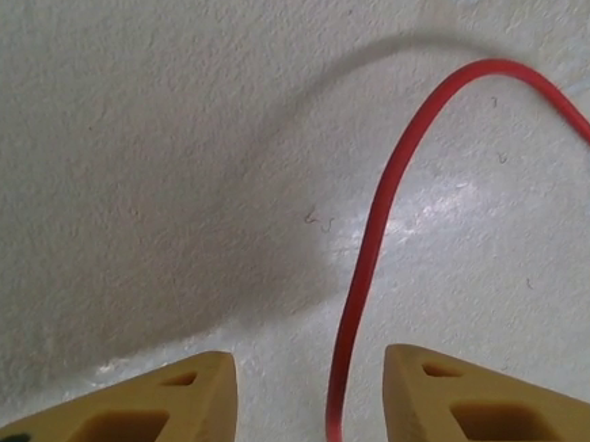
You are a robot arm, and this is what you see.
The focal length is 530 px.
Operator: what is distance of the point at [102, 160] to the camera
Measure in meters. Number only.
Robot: 0.094
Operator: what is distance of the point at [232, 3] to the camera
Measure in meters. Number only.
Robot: 0.091
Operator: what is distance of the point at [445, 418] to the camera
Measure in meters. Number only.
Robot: 0.068
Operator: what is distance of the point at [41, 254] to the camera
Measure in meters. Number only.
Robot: 0.096
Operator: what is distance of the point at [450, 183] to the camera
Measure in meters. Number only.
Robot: 0.115
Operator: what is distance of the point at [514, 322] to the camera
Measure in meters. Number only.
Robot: 0.133
